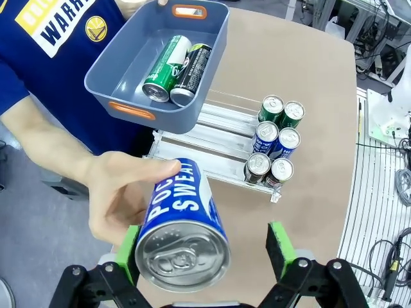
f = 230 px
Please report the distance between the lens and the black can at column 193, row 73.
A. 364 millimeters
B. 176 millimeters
A
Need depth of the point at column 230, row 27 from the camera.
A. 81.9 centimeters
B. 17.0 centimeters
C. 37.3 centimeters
A
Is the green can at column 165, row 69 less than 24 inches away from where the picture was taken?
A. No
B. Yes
B
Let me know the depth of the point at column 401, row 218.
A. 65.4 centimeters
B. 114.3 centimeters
A
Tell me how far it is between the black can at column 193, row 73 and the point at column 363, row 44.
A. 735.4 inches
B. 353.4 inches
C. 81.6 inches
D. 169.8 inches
C
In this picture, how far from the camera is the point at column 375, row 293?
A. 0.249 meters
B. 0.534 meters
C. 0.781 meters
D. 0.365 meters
B
